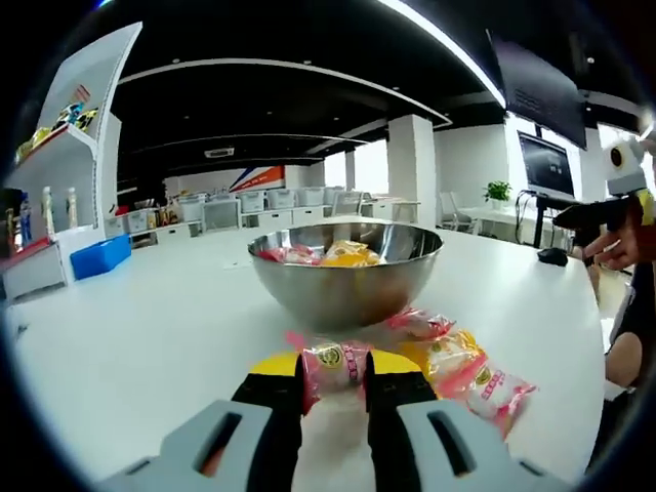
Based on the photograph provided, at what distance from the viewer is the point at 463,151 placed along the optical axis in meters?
3.848

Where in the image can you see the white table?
(134,328)

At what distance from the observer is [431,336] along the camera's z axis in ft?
0.538

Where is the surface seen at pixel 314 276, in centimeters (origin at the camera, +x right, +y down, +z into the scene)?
(-1.4, 1.7, 13.8)

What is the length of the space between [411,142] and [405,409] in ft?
14.752

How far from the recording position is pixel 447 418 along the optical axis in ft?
0.147

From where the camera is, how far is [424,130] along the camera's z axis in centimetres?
372.9

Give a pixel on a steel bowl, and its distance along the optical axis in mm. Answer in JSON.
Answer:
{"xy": [345, 278], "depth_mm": 136}

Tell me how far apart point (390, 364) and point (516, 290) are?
29.5 cm

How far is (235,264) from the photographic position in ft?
1.419

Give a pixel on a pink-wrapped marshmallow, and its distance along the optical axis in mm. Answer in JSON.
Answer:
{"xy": [333, 364], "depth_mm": 90}

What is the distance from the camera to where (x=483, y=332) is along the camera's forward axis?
0.571 feet

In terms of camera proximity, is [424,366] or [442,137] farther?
[442,137]

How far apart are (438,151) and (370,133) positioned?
1875 millimetres

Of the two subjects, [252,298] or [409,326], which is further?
[252,298]

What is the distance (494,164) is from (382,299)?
4.844 meters

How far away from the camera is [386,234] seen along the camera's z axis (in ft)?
0.955

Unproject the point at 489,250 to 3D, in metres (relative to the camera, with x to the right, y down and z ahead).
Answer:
(0.390, 0.003, 0.448)

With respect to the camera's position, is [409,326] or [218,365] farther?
[409,326]

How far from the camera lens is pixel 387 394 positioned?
2.42 inches
